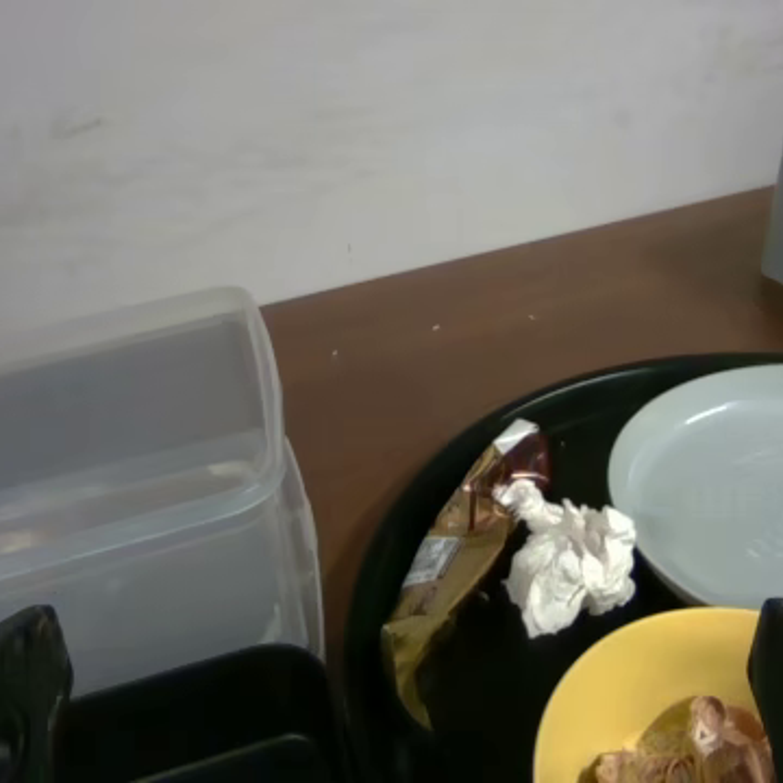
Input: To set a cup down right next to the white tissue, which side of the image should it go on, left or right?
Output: right
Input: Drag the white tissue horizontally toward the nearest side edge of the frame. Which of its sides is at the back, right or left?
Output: left
